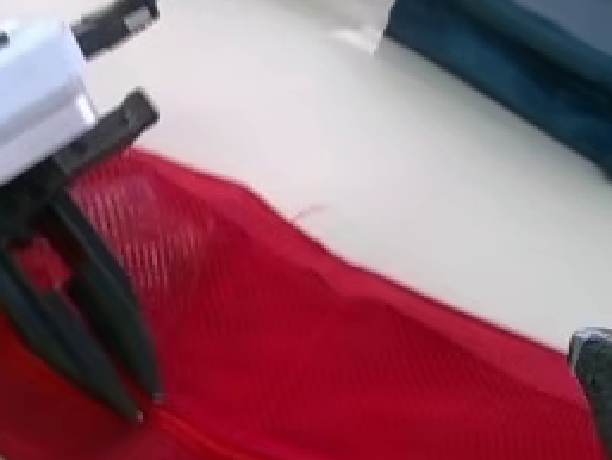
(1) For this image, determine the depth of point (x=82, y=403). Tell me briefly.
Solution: About 30.0cm from the camera.
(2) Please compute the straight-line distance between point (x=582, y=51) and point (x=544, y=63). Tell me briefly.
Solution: Estimated: 2.5cm.
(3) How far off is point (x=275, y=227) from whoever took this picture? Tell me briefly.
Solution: Estimated at 40.9cm.
